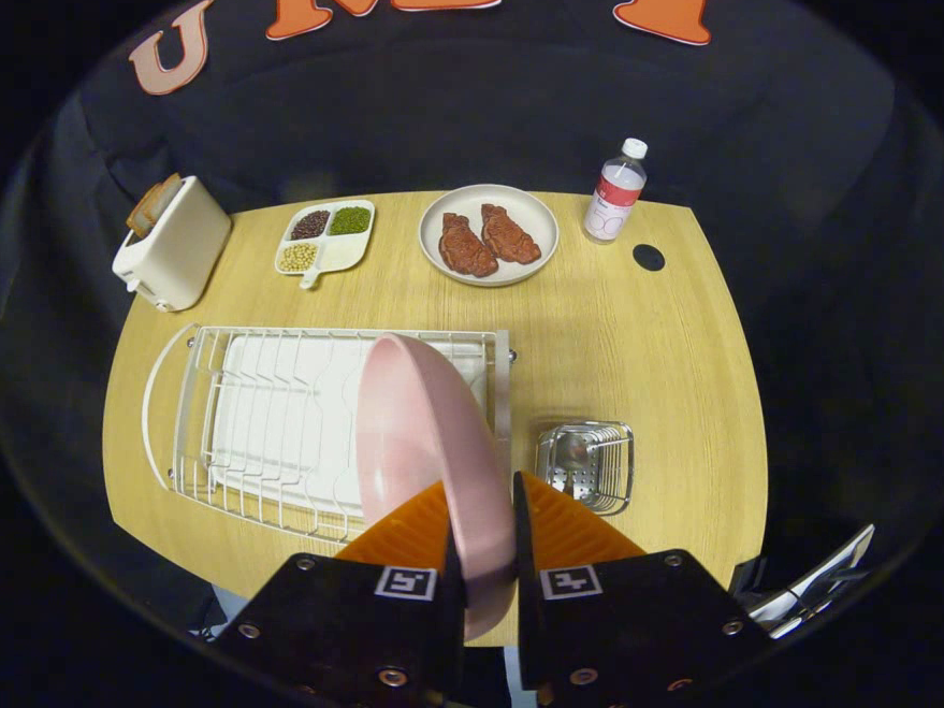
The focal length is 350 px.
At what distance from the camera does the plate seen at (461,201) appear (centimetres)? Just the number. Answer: 51.2
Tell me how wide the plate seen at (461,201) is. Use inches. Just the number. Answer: 7.9
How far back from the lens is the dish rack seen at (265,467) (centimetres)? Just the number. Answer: 33.2
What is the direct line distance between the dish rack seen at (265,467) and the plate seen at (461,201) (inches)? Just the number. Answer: 20.1
